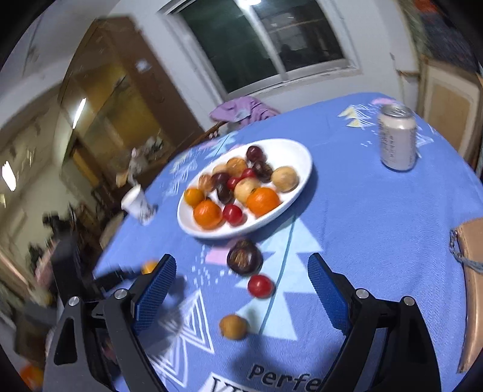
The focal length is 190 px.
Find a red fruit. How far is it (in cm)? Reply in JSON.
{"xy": [260, 286], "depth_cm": 17.9}
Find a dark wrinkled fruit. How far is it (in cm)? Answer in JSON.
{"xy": [262, 169], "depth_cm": 30.4}
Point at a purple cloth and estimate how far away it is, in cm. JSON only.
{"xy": [245, 110], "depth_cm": 103.8}
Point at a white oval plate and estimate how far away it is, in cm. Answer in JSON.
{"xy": [280, 151], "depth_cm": 35.8}
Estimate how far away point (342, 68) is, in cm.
92.7
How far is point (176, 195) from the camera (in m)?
0.49
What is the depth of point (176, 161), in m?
0.71
